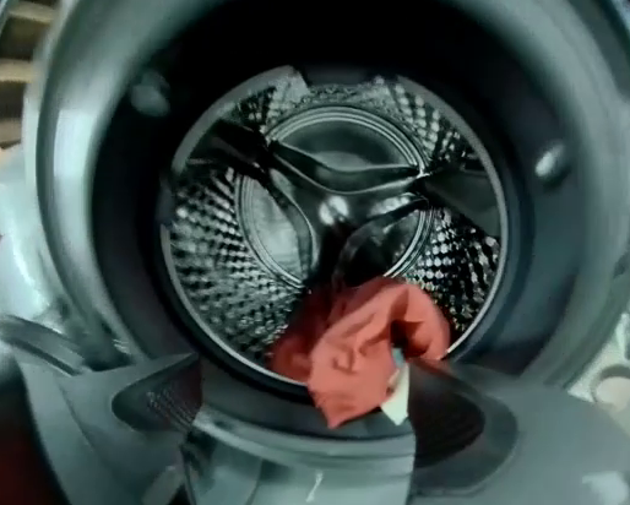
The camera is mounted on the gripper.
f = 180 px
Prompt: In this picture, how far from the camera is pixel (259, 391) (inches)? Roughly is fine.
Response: 8 in

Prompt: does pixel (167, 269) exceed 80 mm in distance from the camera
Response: yes

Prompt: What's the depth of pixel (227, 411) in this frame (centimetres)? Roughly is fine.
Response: 15 cm

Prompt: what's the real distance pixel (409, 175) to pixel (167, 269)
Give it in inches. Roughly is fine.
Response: 19 in

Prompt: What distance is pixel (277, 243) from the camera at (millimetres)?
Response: 528 mm

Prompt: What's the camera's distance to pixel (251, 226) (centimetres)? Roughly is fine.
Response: 51 cm

